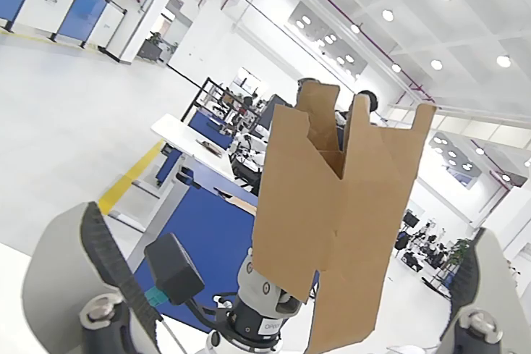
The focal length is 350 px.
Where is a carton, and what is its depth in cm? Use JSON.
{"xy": [343, 202], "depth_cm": 24.8}
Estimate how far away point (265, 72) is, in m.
6.537
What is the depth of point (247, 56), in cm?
647.6
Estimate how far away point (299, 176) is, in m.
0.267
